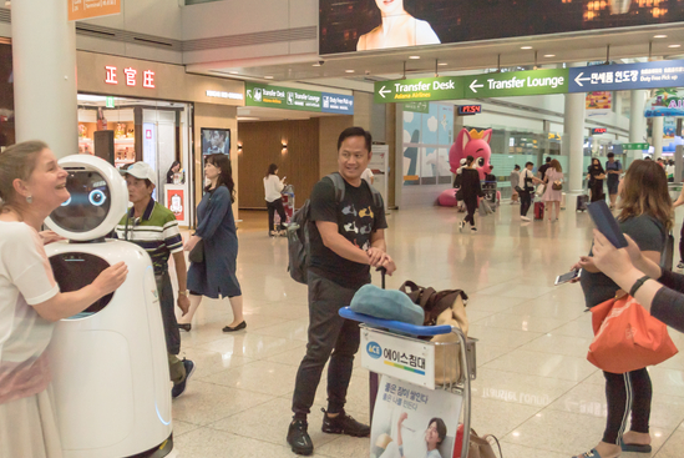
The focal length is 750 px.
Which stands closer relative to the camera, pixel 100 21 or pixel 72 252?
pixel 72 252

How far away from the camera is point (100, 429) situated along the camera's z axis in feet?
8.04

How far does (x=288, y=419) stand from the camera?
434 cm

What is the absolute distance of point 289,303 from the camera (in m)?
8.01

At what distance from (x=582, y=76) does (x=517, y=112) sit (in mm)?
22043

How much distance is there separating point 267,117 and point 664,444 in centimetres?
1956

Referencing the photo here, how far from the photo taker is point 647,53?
42.9 feet

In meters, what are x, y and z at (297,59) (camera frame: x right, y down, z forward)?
(-0.80, -2.95, 13.19)

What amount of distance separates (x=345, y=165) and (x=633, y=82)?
9985mm

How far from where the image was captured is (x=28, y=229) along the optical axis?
216 cm

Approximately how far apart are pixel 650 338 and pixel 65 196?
8.39 ft

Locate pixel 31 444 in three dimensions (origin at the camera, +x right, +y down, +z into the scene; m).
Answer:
(-0.95, 0.66, 2.22)

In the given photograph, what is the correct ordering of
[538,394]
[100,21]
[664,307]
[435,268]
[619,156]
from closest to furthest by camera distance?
[664,307]
[538,394]
[435,268]
[100,21]
[619,156]

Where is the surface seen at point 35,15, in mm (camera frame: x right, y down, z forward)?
(-3576, -2482, 8586)

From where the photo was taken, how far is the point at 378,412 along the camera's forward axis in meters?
2.85

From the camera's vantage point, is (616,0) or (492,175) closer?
(616,0)

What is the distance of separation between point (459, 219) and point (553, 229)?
129 inches

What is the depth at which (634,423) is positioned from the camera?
392 centimetres

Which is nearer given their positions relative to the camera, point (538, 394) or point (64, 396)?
point (64, 396)

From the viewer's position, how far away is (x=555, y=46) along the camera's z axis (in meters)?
12.4

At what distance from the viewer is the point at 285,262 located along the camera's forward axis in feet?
36.4

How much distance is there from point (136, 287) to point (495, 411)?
2725mm

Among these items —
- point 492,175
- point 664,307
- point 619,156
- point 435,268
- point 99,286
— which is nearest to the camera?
point 664,307
